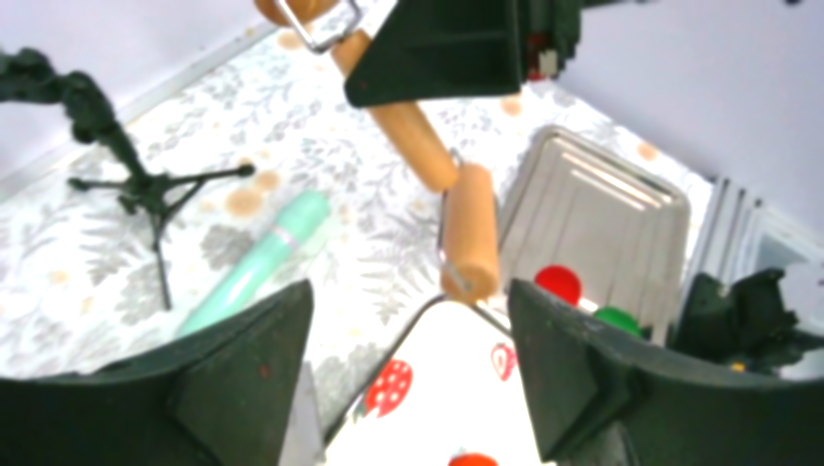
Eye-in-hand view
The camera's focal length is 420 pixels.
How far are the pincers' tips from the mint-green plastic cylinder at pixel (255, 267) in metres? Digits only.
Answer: 0.327
